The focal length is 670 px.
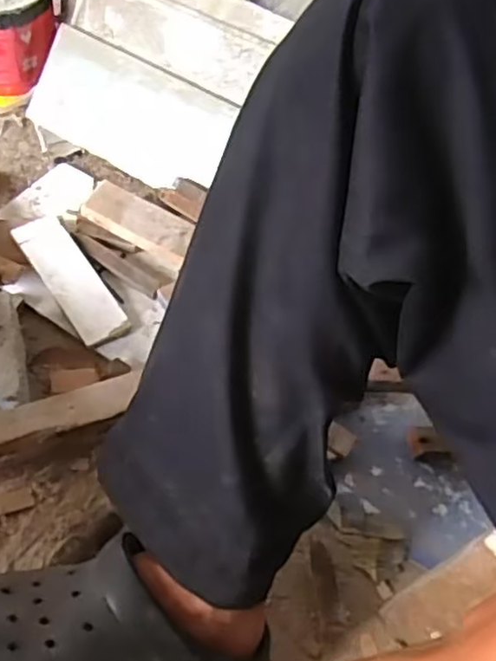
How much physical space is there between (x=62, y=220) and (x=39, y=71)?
251 mm

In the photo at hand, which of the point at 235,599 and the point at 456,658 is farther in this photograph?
the point at 235,599

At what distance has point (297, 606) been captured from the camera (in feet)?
2.094

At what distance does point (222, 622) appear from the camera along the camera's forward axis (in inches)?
19.87

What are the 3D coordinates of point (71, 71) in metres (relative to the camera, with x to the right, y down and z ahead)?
(-0.243, -0.357, 0.881)

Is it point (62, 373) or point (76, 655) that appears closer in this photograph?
point (76, 655)

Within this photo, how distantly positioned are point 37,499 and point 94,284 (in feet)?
0.837

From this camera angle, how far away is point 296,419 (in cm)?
43.6

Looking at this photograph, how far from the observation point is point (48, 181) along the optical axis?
0.863 m

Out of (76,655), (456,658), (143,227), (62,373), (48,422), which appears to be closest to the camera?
(456,658)

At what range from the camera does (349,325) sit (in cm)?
39.5

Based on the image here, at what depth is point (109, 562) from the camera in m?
0.491

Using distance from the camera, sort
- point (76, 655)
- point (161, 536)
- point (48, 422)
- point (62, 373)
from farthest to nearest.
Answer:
point (62, 373) > point (48, 422) > point (161, 536) > point (76, 655)

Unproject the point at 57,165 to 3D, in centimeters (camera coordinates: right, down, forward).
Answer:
(-26.3, -22.7, 88.9)

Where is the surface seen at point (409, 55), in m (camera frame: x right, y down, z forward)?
(0.070, -0.123, 0.305)

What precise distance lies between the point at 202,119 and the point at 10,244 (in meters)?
0.290

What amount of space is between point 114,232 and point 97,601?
45.1 centimetres

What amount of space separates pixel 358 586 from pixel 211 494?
10.59 inches

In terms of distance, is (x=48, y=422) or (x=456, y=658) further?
(x=48, y=422)

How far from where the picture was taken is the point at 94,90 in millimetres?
880

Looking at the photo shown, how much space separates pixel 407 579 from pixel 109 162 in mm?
614

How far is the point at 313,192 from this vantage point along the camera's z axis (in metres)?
0.359

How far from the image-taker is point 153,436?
48.9cm
